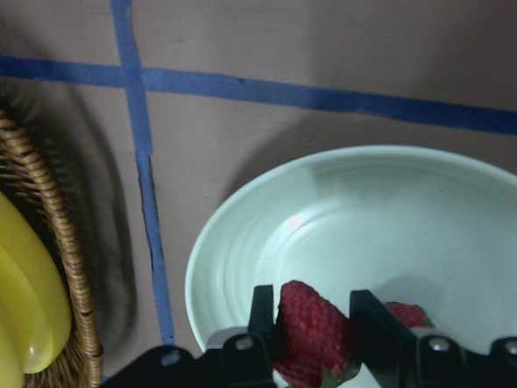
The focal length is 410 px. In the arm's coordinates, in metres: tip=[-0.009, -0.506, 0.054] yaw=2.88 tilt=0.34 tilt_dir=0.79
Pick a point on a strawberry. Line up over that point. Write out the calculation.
Strawberry: at (314, 342)
Spot straight below the gripper: (316, 308)
Gap right in the picture ≈ 0.003 m
Gap up in the picture ≈ 0.010 m (measured in the arm's xy plane; from this camera angle, the point appears below the landing spot)
Picture right, in the arm's axes = (cos(yaw), sin(yaw)) = (cos(2.88), sin(2.88)) = (-0.966, 0.259)
Picture up, in the arm's axes = (-sin(yaw), cos(yaw)) = (-0.259, -0.966)
Move = gap right × picture right + gap up × picture up = 0.003 × (-0.966, 0.259) + 0.010 × (-0.259, -0.966) = (-0.005, -0.009) m
Goal = tip + move = (-0.009, -0.506) + (-0.005, -0.009) = (-0.014, -0.515) m
Distance to move = √((-0.005)² + (-0.009)²) = 0.010 m
Lined up already (within 0.02 m)? 0.010 < 0.02, so yes
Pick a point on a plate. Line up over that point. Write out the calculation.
Plate: at (433, 228)
Spot straight below the gripper: (316, 308)
Gap right in the picture ≈ 0.047 m
Gap up in the picture ≈ 0.015 m
Picture right, in the arm's axes = (cos(yaw), sin(yaw)) = (cos(2.88), sin(2.88)) = (-0.966, 0.259)
Picture up, in the arm's axes = (-sin(yaw), cos(yaw)) = (-0.259, -0.966)
Move = gap right × picture right + gap up × picture up = 0.047 × (-0.966, 0.259) + 0.015 × (-0.259, -0.966) = (-0.049, -0.002) m
Goal = tip + move = (-0.009, -0.506) + (-0.049, -0.002) = (-0.058, -0.508) m
Distance to move = √((-0.049)² + (-0.002)²) = 0.049 m
Lined up already (within 0.02 m)? 0.049 ≥ 0.02, so no
